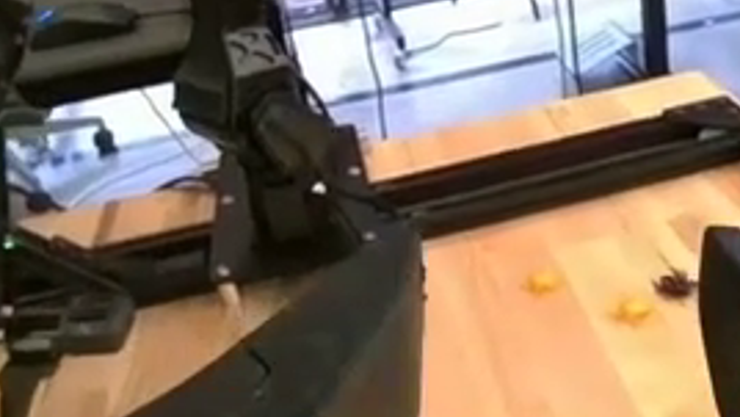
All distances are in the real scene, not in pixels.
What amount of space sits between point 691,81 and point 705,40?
2.41m

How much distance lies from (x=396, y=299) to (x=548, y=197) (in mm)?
628

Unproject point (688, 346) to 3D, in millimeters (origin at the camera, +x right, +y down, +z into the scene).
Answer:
(194, 84, 534)

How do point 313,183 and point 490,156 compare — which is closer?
point 313,183

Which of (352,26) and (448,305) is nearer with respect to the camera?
(448,305)

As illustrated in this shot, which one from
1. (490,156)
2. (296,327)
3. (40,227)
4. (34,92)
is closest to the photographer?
(296,327)

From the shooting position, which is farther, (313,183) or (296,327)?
(313,183)

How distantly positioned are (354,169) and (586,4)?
289.3 cm

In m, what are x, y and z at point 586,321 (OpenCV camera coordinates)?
(0.141, 0.073, 0.575)

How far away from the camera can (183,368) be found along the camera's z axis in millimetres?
624

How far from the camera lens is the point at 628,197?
688mm

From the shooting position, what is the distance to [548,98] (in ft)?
9.01

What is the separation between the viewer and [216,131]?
642 mm

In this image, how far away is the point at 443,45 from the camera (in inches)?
130.25

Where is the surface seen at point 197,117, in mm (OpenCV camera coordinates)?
(-118, -65, 644)

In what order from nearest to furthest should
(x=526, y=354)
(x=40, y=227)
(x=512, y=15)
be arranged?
1. (x=526, y=354)
2. (x=40, y=227)
3. (x=512, y=15)

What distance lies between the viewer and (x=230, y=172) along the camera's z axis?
0.80 metres

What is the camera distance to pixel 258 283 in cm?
68.4

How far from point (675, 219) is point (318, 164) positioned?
0.876 feet

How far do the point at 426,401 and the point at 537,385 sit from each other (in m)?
0.07

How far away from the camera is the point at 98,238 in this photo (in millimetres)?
783

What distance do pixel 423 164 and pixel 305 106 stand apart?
149 mm

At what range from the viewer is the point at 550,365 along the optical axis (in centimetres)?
54.8
